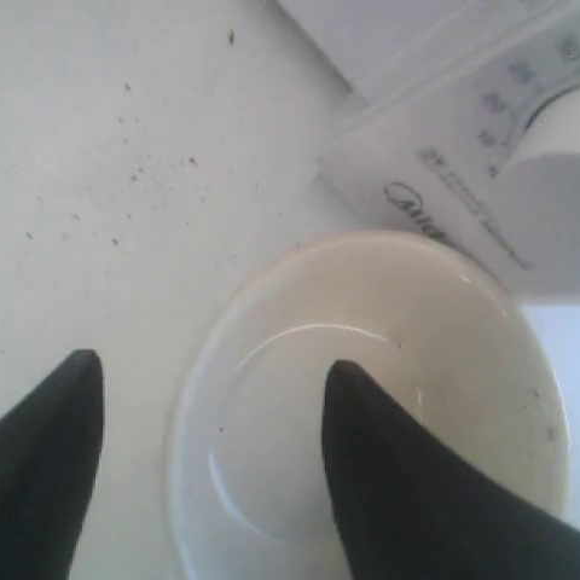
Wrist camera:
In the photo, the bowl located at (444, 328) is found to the right of the gripper.
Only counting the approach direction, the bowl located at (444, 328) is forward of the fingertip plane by 7.5 cm.
